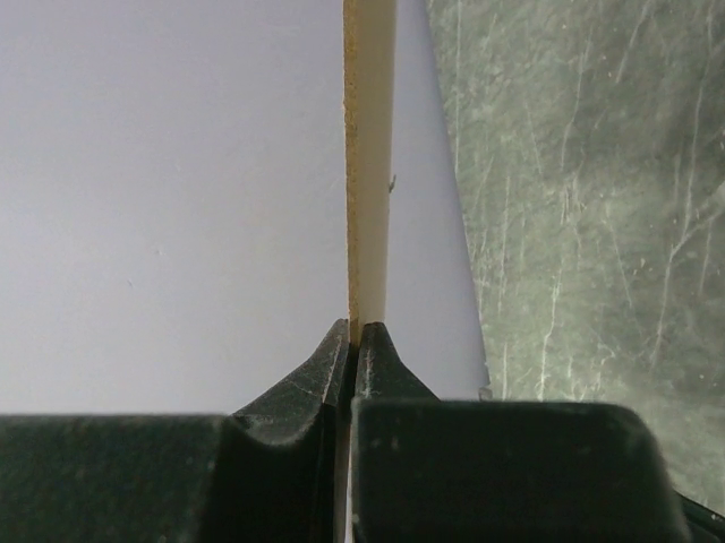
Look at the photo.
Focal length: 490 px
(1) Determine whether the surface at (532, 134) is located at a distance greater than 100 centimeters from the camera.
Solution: no
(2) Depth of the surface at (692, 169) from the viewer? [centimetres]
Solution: 35.2 centimeters
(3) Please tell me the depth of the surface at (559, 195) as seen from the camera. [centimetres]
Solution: 49.9 centimeters
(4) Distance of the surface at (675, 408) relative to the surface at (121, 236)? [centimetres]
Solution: 61.5 centimeters
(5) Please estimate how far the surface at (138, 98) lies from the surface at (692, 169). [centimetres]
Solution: 59.0 centimeters
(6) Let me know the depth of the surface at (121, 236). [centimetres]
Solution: 60.4 centimeters
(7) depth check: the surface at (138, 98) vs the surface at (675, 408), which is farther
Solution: the surface at (138, 98)
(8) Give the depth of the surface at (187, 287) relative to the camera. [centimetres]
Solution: 62.8 centimeters
